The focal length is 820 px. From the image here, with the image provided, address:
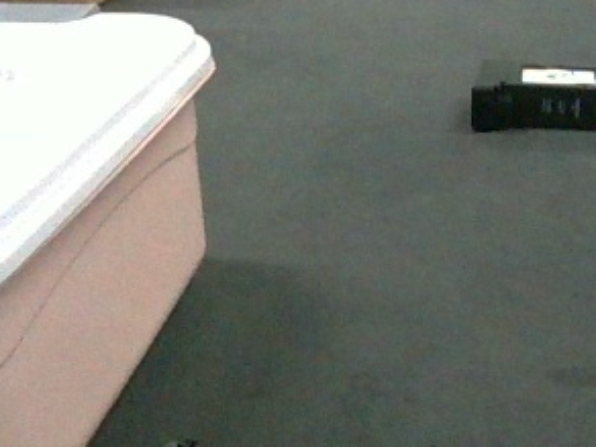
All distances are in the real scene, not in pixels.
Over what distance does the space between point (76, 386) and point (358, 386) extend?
143 mm

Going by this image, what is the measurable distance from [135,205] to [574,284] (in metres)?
0.275

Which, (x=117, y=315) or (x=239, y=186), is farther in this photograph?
(x=239, y=186)

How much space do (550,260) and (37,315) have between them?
33.8cm

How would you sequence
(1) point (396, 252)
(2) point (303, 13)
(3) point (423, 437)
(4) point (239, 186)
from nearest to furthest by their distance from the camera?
(3) point (423, 437)
(1) point (396, 252)
(4) point (239, 186)
(2) point (303, 13)

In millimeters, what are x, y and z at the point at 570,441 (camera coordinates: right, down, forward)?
(135, 110, 387)

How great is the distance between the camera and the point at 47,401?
36.5 cm

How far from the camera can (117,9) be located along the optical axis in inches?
50.58

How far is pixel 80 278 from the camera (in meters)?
0.385

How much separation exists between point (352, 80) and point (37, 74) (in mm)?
528

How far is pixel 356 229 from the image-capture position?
2.002 ft

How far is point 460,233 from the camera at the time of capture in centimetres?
59.2

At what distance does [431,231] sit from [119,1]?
900mm

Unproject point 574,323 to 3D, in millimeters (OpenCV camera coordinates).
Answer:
(167, 61, 475)

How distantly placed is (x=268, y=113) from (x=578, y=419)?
1.732 feet

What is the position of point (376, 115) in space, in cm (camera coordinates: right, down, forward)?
(8.0, -10.7, 82.5)

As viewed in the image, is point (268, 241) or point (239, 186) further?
point (239, 186)

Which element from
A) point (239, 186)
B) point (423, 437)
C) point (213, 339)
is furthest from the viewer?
point (239, 186)

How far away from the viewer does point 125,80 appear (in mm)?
430

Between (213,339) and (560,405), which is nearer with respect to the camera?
(560,405)

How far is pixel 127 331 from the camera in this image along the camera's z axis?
44.6 centimetres

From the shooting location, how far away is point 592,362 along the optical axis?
1.444ft

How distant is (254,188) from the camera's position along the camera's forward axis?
694 mm
